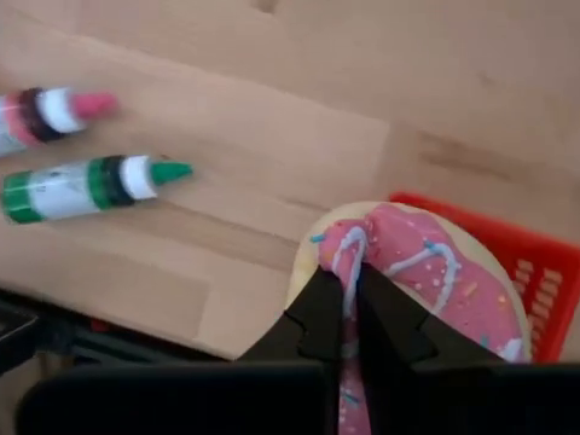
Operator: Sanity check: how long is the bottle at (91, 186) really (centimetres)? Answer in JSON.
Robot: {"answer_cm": 11.8}
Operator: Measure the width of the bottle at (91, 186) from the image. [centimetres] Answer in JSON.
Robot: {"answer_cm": 3.2}
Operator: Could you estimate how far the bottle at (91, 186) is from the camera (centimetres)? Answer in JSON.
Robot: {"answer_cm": 23.5}
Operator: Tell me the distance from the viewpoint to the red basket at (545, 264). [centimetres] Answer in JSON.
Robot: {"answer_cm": 21.2}
